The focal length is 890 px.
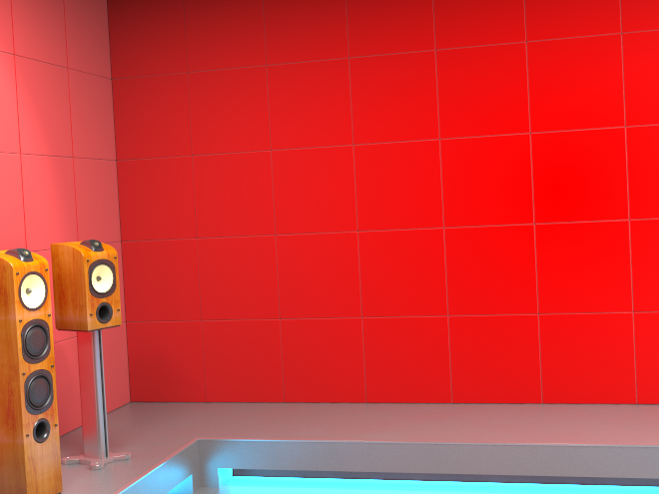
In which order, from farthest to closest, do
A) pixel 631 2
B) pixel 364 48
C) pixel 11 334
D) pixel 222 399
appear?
pixel 222 399 → pixel 364 48 → pixel 631 2 → pixel 11 334

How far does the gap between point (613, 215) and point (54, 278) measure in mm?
2899

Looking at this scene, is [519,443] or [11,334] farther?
[519,443]

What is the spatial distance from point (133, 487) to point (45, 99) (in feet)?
6.98

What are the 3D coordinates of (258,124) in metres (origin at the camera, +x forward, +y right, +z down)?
(5.22, -0.42, -0.73)

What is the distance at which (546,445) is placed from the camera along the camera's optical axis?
412cm

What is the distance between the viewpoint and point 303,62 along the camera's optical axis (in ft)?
16.8

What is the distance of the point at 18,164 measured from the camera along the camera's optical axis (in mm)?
4482

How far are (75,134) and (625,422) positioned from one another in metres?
3.34

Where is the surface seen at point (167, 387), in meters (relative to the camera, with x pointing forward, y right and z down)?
(5.47, -1.00, 0.86)

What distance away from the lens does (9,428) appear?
362cm

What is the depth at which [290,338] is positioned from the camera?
207 inches

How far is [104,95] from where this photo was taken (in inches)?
211

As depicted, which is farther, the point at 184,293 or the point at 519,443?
the point at 184,293

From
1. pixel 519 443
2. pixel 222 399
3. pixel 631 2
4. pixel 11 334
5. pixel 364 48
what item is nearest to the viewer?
pixel 11 334

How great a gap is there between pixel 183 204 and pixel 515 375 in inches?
86.7

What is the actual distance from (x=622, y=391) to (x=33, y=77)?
3.55m

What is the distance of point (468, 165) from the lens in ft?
16.2

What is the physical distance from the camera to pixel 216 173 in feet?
17.4

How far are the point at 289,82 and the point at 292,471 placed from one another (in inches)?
86.4

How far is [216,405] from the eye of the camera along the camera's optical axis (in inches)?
209

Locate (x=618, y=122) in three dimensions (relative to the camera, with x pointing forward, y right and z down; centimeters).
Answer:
(471, 155, -67)

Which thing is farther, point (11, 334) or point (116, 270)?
point (116, 270)
